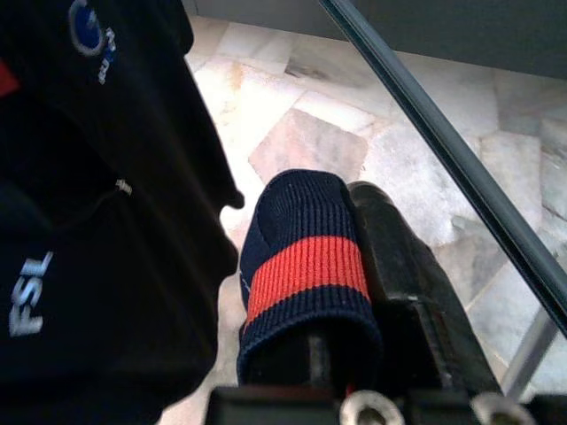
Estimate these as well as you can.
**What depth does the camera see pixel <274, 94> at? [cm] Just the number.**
96.5

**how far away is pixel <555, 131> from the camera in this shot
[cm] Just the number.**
86.5

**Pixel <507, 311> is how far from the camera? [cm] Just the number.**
69.2

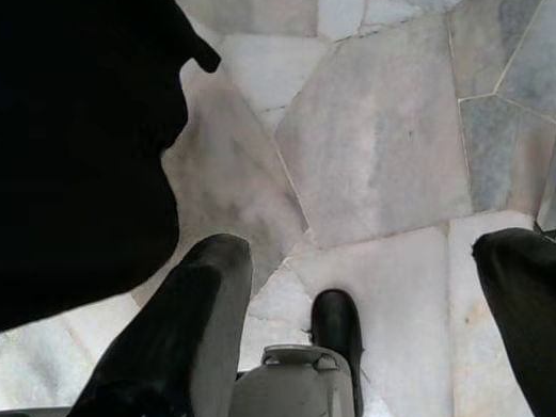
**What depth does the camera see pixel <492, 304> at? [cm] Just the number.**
9.4

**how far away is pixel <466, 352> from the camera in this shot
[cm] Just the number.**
59.6

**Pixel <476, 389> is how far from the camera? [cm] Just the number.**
59.4

